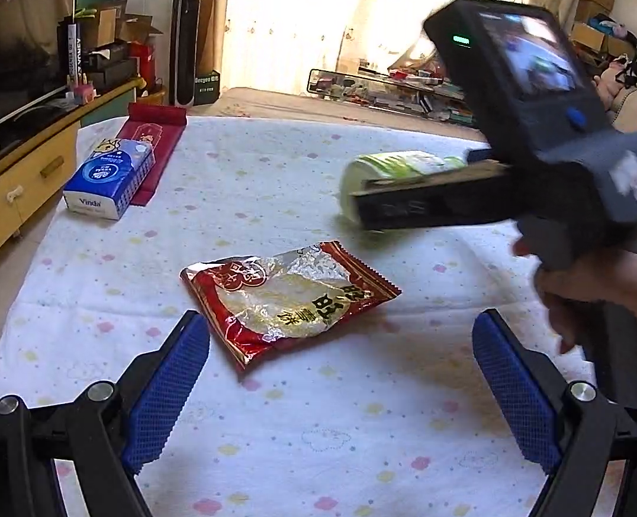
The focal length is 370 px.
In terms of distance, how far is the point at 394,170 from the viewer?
0.245m

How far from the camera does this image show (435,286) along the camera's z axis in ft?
0.799

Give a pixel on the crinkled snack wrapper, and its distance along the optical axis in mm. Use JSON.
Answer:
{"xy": [287, 299], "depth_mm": 204}

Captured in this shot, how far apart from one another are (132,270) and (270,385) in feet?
0.386

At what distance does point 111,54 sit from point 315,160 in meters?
1.806

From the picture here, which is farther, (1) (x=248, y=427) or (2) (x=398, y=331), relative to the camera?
(2) (x=398, y=331)

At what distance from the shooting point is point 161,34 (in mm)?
1818

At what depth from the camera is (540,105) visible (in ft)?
0.371

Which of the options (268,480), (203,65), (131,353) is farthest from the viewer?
(203,65)

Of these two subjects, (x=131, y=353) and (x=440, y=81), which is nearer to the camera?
(x=131, y=353)

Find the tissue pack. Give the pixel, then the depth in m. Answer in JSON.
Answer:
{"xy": [109, 181], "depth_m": 0.238}

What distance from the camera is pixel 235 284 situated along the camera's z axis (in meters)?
0.204

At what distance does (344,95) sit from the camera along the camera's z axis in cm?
233.4

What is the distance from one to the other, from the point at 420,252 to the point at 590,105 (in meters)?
0.168

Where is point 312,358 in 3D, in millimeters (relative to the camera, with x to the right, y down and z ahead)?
(-3, 53, 189)

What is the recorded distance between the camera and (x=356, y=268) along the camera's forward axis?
22.9 centimetres

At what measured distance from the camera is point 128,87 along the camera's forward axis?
5.258 ft

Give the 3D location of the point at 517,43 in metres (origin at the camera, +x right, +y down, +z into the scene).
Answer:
(0.084, -0.089, 0.117)

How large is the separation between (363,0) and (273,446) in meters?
2.794
